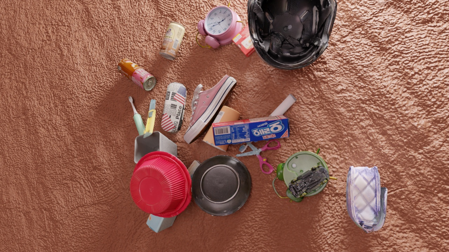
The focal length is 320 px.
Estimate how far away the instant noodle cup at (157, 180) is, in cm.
88.4
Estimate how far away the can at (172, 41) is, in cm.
108.6
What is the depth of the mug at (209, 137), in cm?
95.5
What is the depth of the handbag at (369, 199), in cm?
72.6
